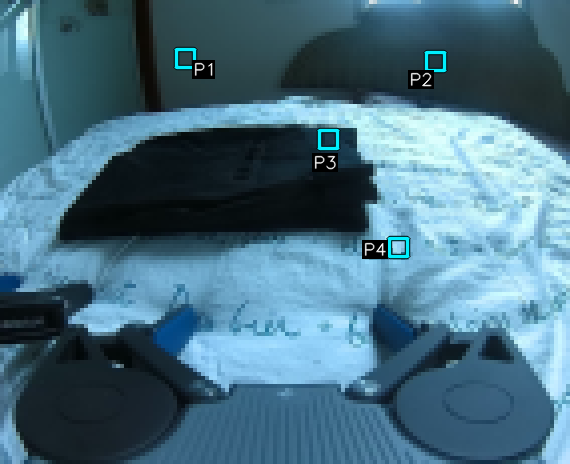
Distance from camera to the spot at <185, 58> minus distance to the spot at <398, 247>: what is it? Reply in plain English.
Around 104.7 cm deeper.
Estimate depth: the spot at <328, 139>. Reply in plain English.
It's roughly 26.2 cm from the lens.
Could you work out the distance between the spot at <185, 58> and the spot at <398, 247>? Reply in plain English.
It's about 154.8 cm.
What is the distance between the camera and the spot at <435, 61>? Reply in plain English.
Roughly 100.8 cm.
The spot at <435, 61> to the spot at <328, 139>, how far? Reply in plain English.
Approximately 125.5 cm.
